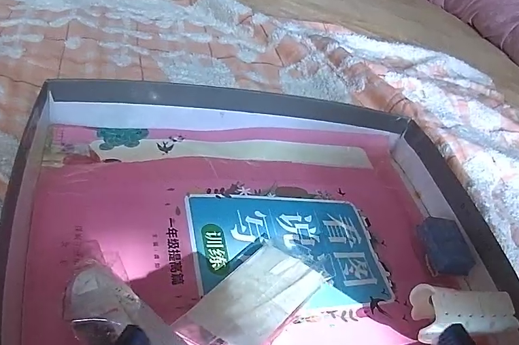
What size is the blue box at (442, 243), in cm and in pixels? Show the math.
Real span ≈ 4.8 cm
Edges: (429, 216), (459, 276)
Apparent span = sqrt((459 - 429)^2 + (276 - 216)^2) = 67 px
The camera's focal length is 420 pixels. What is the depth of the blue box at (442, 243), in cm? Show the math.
Distance = focal length * real span / apparent span = 420 * 4.8 / 67 = 30.1 cm
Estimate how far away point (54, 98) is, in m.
0.245
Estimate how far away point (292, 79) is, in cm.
40.7
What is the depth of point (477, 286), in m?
0.290
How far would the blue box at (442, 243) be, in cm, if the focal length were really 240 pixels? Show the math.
Distance = focal length * real span / apparent span = 240 * 4.8 / 67 = 17.2 cm
